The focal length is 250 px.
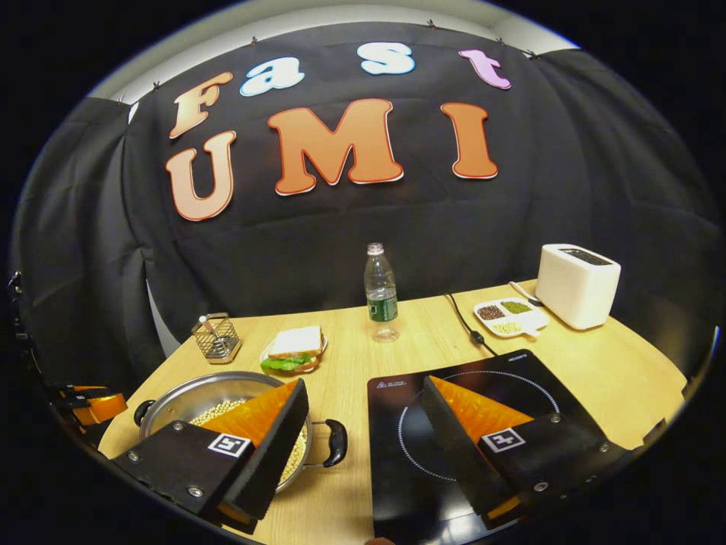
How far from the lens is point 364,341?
51.6cm

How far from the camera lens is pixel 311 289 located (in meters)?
0.740

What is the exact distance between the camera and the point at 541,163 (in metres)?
0.589

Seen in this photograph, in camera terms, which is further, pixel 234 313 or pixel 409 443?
pixel 234 313

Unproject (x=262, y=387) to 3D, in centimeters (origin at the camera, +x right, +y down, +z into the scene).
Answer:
(-15.5, 20.1, 30.8)

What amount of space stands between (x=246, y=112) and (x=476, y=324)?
946 millimetres

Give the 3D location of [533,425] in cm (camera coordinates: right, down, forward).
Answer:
(7.2, 7.1, 6.0)

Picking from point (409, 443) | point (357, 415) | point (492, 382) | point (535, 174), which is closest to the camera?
point (409, 443)

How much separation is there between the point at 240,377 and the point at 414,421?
0.269 meters

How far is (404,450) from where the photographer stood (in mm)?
190

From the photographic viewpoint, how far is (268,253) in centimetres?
69.8

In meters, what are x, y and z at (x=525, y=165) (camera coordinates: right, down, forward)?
(0.553, -0.417, 0.598)

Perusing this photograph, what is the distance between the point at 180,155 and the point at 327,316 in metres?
0.821

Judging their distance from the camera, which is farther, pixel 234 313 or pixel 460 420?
pixel 234 313

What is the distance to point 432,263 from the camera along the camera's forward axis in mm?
713

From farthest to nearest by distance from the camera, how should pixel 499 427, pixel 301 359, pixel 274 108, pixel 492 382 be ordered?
1. pixel 274 108
2. pixel 301 359
3. pixel 492 382
4. pixel 499 427

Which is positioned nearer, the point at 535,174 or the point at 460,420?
the point at 460,420

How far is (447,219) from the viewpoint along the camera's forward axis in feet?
2.190

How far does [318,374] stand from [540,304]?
1.851 ft

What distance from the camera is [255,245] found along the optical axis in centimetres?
68.9

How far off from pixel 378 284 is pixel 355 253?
10.31 inches

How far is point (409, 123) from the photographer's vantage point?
567mm

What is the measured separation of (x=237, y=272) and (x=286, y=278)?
18.1cm
